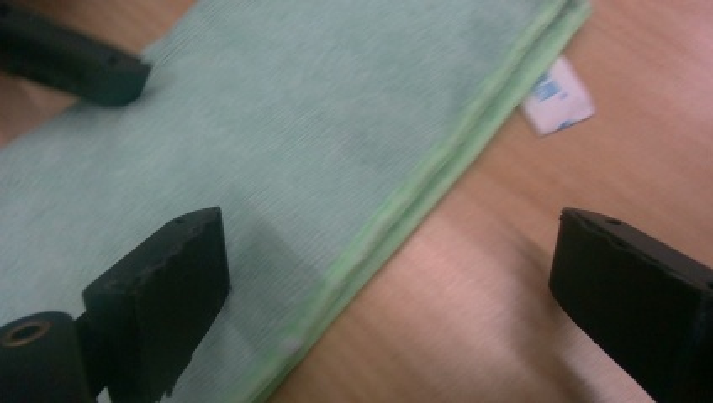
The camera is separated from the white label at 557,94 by 13 cm.
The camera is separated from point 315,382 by 10 cm.
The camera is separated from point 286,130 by 12 cm.
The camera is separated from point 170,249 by 7 cm.
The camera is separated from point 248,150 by 12 cm.
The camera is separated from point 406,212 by 11 cm.
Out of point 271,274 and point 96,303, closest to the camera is point 96,303.
